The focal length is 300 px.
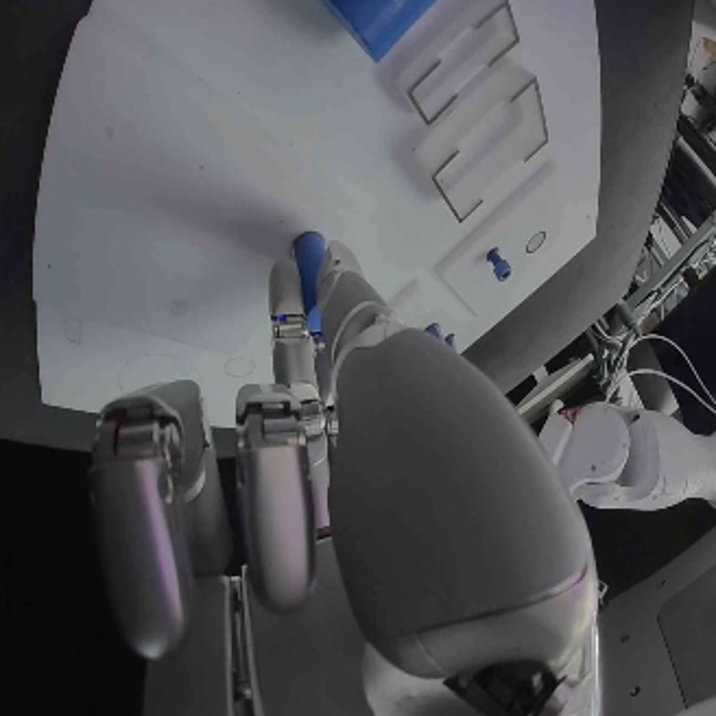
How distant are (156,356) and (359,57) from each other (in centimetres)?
18.3

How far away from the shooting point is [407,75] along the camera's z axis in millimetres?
105

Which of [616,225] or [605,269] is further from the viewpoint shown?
[605,269]

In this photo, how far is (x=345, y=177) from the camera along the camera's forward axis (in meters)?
0.136

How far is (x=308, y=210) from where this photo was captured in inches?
5.65

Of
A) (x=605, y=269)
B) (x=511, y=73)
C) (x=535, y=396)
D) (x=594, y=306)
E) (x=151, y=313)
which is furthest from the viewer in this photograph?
(x=535, y=396)

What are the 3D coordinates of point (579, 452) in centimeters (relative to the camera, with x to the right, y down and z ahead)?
(24.4, 8.7, 25.9)

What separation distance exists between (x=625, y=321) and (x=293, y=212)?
1.160 m

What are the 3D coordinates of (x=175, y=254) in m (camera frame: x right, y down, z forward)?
(-0.093, -0.041, 0.130)

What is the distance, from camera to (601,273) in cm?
36.1

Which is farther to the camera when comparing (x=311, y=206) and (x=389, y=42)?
(x=311, y=206)

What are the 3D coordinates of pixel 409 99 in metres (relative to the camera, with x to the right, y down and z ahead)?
(0.021, -0.096, 0.114)

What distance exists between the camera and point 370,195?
0.149 metres

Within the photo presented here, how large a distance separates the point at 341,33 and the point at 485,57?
6.9 centimetres

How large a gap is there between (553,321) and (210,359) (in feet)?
1.639

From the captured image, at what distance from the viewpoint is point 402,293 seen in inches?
8.68

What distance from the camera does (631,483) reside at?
0.246 m

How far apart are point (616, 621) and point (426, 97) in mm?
3105

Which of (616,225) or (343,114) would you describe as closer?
(343,114)

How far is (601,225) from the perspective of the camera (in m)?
0.254

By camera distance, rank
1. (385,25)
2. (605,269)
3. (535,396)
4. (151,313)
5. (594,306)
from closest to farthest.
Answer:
(385,25) → (151,313) → (605,269) → (594,306) → (535,396)

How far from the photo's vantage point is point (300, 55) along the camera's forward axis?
8.9 centimetres
